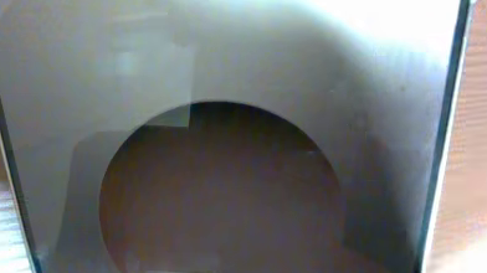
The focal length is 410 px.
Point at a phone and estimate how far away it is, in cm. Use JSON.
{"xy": [223, 102], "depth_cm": 7.0}
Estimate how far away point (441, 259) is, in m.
0.279
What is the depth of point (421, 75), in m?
0.067
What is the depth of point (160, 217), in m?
0.079
